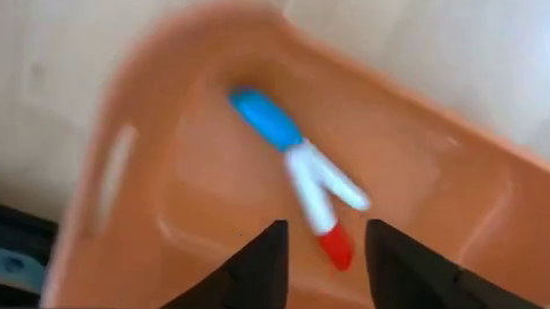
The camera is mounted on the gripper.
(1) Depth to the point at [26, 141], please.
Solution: About 177 mm
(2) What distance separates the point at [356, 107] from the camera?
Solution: About 179 mm
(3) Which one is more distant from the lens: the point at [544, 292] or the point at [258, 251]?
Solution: The point at [544, 292]
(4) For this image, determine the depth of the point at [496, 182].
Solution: About 199 mm
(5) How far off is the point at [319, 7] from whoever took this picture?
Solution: About 161 mm
